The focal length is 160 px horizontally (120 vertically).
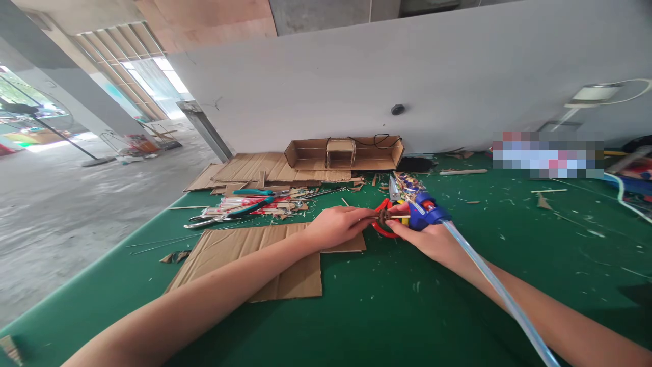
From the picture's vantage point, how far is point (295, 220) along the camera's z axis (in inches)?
14.11

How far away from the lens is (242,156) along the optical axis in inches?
23.53

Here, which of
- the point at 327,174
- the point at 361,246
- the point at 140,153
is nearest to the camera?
the point at 361,246

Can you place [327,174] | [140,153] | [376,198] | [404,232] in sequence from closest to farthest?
1. [404,232]
2. [376,198]
3. [327,174]
4. [140,153]

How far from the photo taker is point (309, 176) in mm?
452

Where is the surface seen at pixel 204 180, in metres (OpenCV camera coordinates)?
(-0.375, -0.014, 0.501)

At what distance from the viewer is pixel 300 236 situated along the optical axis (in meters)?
0.261

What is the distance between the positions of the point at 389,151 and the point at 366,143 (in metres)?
0.096

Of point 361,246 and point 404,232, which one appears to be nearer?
point 404,232

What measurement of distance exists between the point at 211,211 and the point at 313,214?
0.846ft

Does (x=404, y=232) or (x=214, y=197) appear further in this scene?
(x=214, y=197)

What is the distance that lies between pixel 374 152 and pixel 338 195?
0.727ft

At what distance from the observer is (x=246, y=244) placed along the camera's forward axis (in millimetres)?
303

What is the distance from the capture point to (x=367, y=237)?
0.991 feet

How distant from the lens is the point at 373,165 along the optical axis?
0.464m

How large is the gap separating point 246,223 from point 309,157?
31.3 centimetres

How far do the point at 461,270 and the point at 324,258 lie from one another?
18.7cm

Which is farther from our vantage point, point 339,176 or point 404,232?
point 339,176

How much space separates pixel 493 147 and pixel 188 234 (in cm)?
89.0

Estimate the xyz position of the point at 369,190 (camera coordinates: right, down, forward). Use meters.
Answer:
(0.119, 0.022, 0.423)

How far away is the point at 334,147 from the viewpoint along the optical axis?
0.422 meters

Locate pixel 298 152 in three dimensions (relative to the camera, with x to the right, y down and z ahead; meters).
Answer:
(-0.085, -0.141, 0.537)

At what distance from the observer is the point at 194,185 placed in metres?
0.497
